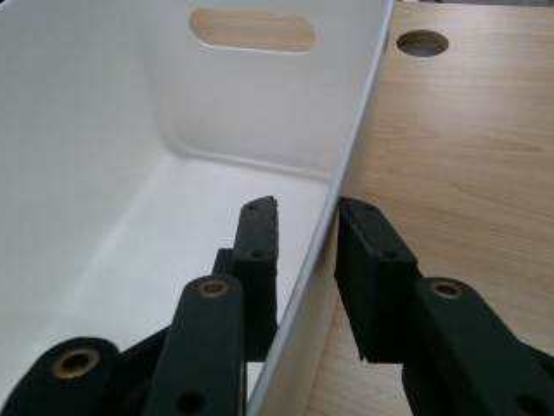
Find the distance between the spot at (528,40) and the camera. I need it in cm. Leave out the unit.
36.3
Does the camera see the spot at (400,144) at a greater distance than the bin at pixel (64,174)? Yes or no?
Yes.
Let me know the depth of the spot at (45,342). I need it in cm. Leave out the unit.
21.5
What depth would a depth sensor at the camera report for the spot at (161,241) (cm)? Leave out the unit.
25.6
Is it the spot at (478,210) or the spot at (28,326) that's closer to the camera?
spot at (28,326)
